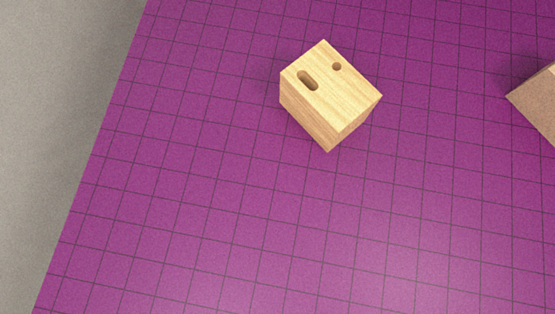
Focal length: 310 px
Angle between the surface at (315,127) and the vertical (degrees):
0°
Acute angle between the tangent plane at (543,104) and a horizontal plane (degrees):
90°
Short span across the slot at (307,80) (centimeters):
0.8 centimeters
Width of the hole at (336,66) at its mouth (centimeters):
0.7 centimeters
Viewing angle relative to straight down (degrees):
15°
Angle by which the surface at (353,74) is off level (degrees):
0°
